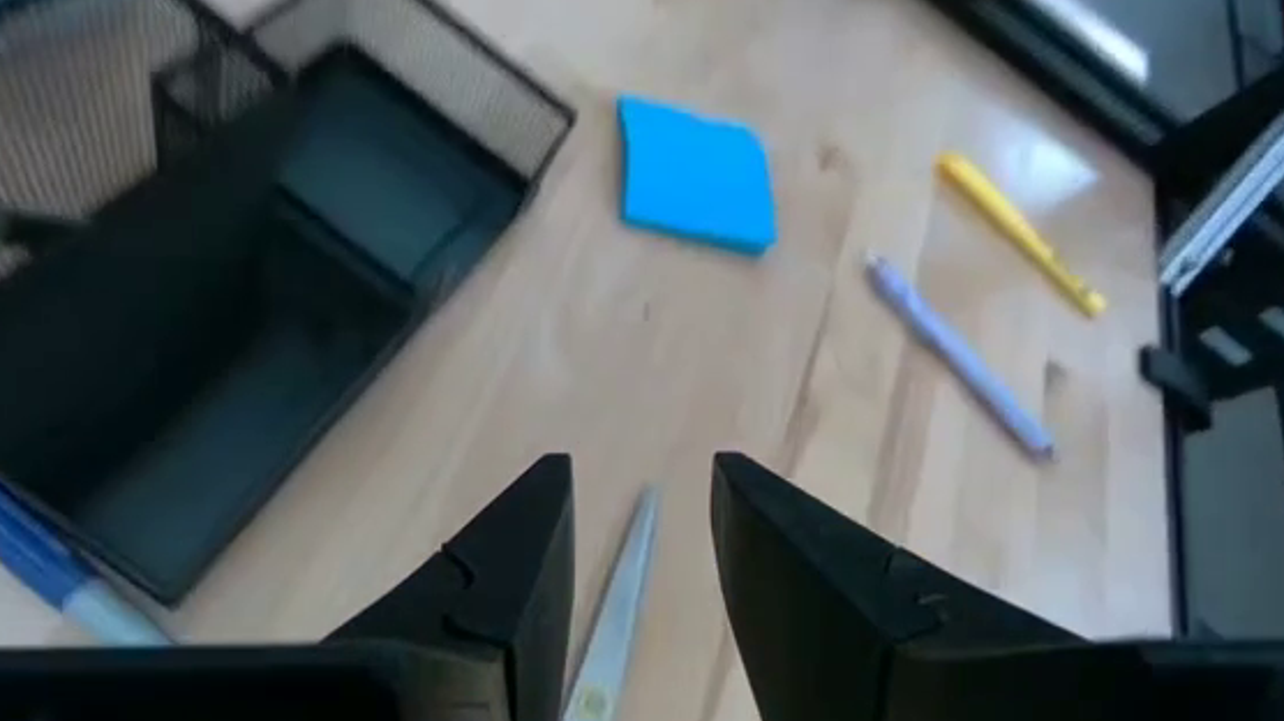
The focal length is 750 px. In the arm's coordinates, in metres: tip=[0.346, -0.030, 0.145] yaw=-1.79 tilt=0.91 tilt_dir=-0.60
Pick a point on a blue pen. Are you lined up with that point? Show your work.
Blue pen: pixel (28, 548)
Where the gripper would land if it went straight down: (392, 608)
Offset right in the image: about -0.099 m
Offset up in the image: about 0.009 m
Image right, in the arm's axes = (cos(yaw), sin(yaw)) = (cos(-1.79), sin(-1.79)) = (-0.217, -0.976)
Image up, in the arm's axes = (-sin(yaw), cos(yaw)) = (0.976, -0.217)
Move = offset right * image right + offset up * image up = -0.099 * (-0.217, -0.976) + 0.009 * (0.976, -0.217) = (0.030, 0.095) m
New position = tip + move = (0.346, -0.030) + (0.030, 0.095) = (0.376, 0.065) m
Distance to move = sqrt(0.030^2 + 0.095^2) = 0.100 m
Lined up (within 0.02 m)? 0.100 >= 0.02, so no
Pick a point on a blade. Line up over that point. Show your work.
Blade: pixel (610, 613)
Where the gripper would land if it went straight down: (392, 608)
Offset right in the image: about 0.072 m
Offset up in the image: about 0.002 m
Image right, in the arm's axes = (cos(yaw), sin(yaw)) = (cos(-1.79), sin(-1.79)) = (-0.217, -0.976)
Image up, in the arm's axes = (-sin(yaw), cos(yaw)) = (0.976, -0.217)
Move = offset right * image right + offset up * image up = 0.072 * (-0.217, -0.976) + 0.002 * (0.976, -0.217) = (-0.014, -0.071) m
New position = tip + move = (0.346, -0.030) + (-0.014, -0.071) = (0.332, -0.101) m
Distance to move = sqrt((-0.014)^2 + (-0.071)^2) = 0.072 m
Lined up before moving (within 0.02 m)? 0.072 >= 0.02, so no
